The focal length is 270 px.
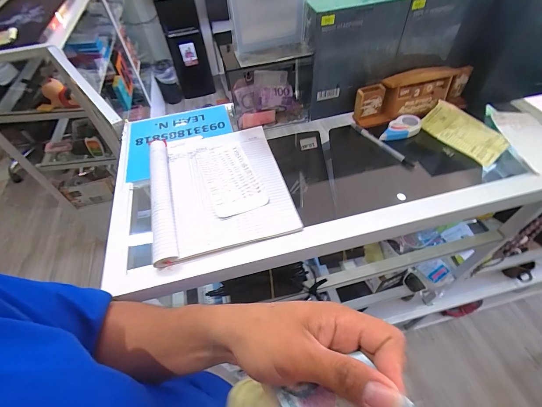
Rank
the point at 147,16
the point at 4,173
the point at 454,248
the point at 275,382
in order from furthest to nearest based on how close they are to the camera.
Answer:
the point at 4,173, the point at 147,16, the point at 454,248, the point at 275,382

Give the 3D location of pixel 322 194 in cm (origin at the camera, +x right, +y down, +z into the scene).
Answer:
(13.5, -2.4, 71.1)

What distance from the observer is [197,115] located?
1.933 feet

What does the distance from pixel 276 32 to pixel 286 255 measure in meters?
0.363

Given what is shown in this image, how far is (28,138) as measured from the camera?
1672 mm

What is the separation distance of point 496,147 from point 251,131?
43.7 centimetres

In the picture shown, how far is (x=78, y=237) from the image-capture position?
1619 mm

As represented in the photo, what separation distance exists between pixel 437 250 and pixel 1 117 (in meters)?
1.380

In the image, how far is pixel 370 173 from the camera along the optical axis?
2.405 ft

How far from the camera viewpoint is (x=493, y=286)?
1.051 metres

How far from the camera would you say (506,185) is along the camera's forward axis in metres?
0.430

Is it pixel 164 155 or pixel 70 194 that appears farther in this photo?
pixel 70 194

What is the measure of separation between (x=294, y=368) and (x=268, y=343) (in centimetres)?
2.4

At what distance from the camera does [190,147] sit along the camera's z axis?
51.8 cm

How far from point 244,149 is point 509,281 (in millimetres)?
1152

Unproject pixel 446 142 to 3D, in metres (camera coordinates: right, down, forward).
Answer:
(0.315, -0.110, 0.493)

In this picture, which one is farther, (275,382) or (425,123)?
(425,123)

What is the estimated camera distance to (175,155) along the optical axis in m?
0.502

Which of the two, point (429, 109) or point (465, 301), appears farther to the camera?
point (465, 301)

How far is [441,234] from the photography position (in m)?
0.902

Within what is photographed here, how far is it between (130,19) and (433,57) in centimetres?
188.6

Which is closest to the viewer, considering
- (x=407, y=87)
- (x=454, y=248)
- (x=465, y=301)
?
(x=407, y=87)

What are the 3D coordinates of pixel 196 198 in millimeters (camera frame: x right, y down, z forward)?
(-119, -8, 436)
